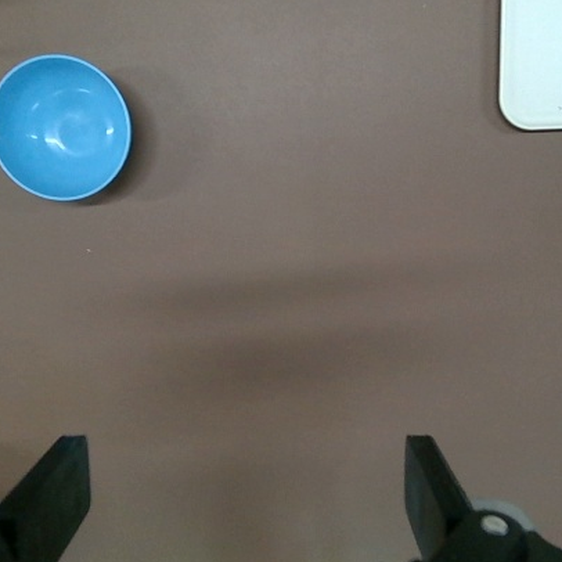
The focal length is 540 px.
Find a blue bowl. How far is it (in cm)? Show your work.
Position in the image: (58, 114)
Opposite edges: (6, 75), (111, 181)
Size in pixels = sqrt((111 - 6)^2 + (181 - 75)^2) = 149 px
Real size: about 13.6 cm
Depth = focal length * real size / size in pixels = 540 * 13.6 / 149 = 49.3 cm
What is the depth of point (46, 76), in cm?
51.3
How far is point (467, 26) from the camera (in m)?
0.536
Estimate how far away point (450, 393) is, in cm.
59.5
